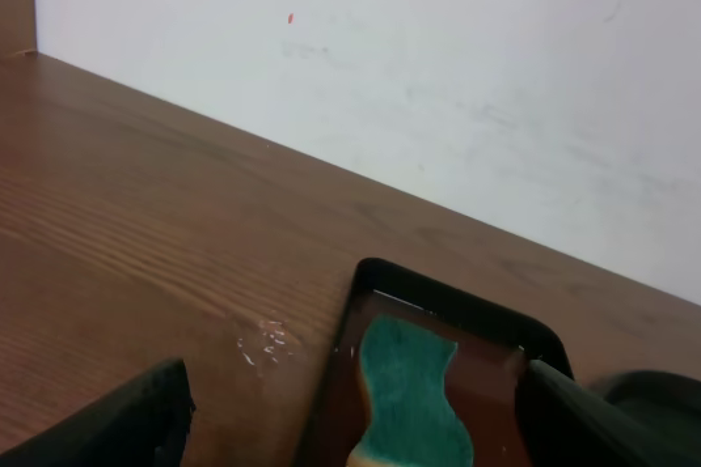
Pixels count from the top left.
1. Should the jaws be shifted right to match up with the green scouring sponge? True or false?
True
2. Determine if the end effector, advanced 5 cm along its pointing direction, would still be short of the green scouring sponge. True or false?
True
